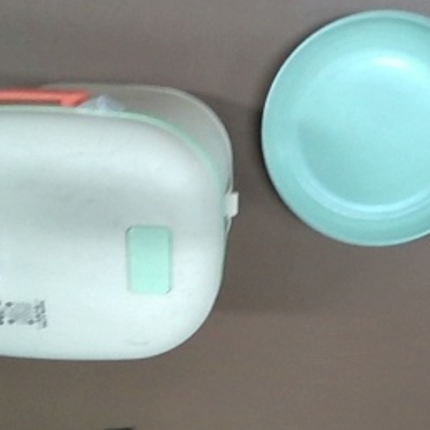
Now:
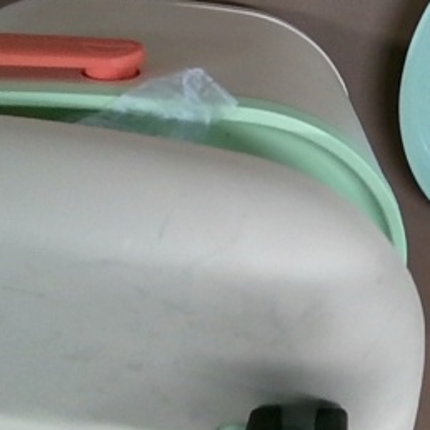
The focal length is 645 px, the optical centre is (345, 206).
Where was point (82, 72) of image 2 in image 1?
[58, 102]
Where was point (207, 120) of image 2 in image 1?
[109, 117]
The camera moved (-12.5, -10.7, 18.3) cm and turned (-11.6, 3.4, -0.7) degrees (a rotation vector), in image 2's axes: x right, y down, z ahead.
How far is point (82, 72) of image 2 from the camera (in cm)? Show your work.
Match in image 1: (58, 102)
Lens distortion: small
Without the rotation = (58, 102) rotated by (11.6, -3.4, 0.7) degrees = (-5, -48)
Parallax in y = -48 - 72 = -120 px
Pixels from centre = -48 - 206 = -254 px
Depth = (focal length × move down - pixels from centre × move ahead) / parallax = (645 × (-10.7) - (-254) × 18.3) / (-120) = (-6901.5 - (-4648.2)) / (-120) = -2253.3 / (-120) = 18.8 cm
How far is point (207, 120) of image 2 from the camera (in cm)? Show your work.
Match in image 1: (109, 117)
Lens distortion: small
Without the rotation = (109, 117) rotated by (11.6, -3.4, 0.7) degrees = (53, -29)
Parallax in x = 53 - 207 = -154 px
Pixels from centre = 53 - 345 = -292 px
Depth = (focal length × move right - pixels from centre × move ahead) / parallax = (645 × (-12.5) - (-292) × 18.3) / (-154) = (-8062.5 - (-5343.6)) / (-154) = -2718.9 / (-154) = 17.7 cm
